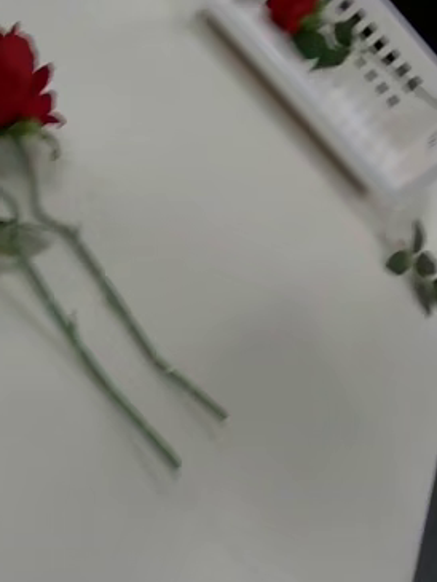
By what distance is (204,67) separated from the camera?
700mm

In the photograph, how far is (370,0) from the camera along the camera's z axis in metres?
0.903

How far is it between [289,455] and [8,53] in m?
0.337

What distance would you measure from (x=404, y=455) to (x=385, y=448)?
0.027 metres

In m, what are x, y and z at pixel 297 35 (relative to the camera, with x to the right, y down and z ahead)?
(0.105, -0.344, 0.862)

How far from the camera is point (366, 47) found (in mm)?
928

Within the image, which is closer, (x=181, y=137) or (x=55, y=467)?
(x=55, y=467)

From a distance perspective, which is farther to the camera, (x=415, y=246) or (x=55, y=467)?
(x=415, y=246)

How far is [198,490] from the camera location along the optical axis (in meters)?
0.392

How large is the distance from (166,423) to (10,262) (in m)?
0.144

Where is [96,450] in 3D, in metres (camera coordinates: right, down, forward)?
(-0.071, 0.093, 0.358)

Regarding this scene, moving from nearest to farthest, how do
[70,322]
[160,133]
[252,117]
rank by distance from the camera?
[70,322] → [160,133] → [252,117]

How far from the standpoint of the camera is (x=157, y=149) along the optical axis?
55.7 centimetres

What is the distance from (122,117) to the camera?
0.548m

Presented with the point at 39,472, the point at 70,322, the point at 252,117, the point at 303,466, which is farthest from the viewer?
the point at 252,117

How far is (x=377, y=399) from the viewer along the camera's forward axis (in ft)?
1.910

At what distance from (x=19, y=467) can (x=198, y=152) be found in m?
0.368

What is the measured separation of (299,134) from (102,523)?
0.558 metres

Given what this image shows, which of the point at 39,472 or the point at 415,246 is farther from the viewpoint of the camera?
the point at 415,246

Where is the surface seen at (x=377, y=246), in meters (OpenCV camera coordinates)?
(0.185, -0.052, 0.752)

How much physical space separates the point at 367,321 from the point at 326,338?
8.8 cm

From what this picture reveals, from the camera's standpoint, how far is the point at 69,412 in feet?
1.182

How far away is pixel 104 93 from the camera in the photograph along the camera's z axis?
54.9 cm
